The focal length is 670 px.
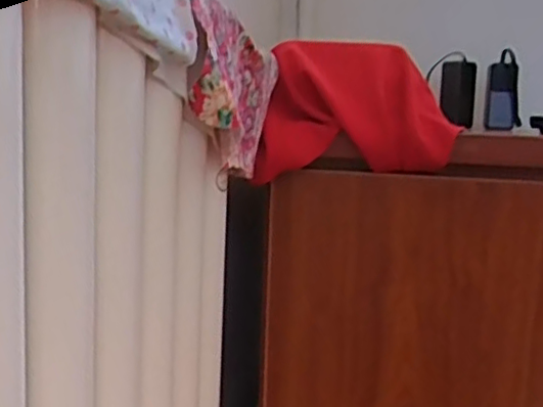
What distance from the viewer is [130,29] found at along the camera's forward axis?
36.4 centimetres

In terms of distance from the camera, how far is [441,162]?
758 mm

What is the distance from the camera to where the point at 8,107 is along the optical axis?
0.92 metres

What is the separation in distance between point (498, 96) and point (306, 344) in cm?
71.7

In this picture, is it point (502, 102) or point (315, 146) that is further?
point (502, 102)

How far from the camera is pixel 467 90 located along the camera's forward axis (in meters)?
1.29

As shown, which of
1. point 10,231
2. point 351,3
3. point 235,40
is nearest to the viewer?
point 235,40

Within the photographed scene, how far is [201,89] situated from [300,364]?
48.9 cm

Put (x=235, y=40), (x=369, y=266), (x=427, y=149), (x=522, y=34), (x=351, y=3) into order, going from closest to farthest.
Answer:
1. (x=235, y=40)
2. (x=427, y=149)
3. (x=369, y=266)
4. (x=522, y=34)
5. (x=351, y=3)

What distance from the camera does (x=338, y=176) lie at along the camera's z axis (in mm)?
812

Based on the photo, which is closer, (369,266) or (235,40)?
(235,40)

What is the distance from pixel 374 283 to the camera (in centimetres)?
82.8

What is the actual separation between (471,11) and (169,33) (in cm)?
104.1

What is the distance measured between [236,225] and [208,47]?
0.53 m

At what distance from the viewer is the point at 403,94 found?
772 millimetres

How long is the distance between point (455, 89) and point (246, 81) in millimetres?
769

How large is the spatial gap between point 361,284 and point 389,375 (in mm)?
123

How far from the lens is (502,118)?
4.263 ft

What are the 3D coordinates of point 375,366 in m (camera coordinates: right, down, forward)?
(0.132, 0.206, 0.842)

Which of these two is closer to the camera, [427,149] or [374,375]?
[427,149]

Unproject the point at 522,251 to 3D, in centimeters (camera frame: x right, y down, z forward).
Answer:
(30.1, 5.7, 79.3)

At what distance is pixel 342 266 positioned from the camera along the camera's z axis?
0.83 m

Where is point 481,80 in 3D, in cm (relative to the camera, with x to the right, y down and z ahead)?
(42.4, -24.9, 133.8)
